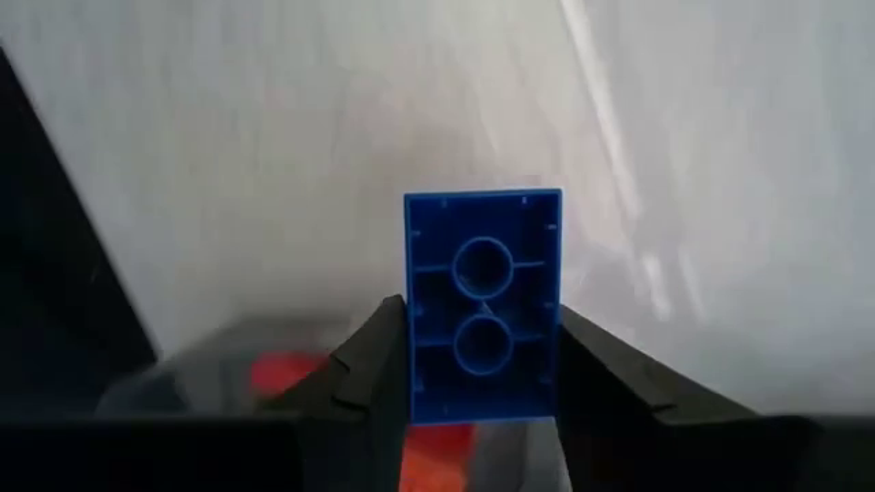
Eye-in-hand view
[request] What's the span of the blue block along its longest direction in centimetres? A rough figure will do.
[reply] Probably 5 cm.
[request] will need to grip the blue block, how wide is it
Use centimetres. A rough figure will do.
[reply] I'd say 3 cm.
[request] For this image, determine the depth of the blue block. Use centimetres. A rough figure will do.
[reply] Its depth is about 9 cm.
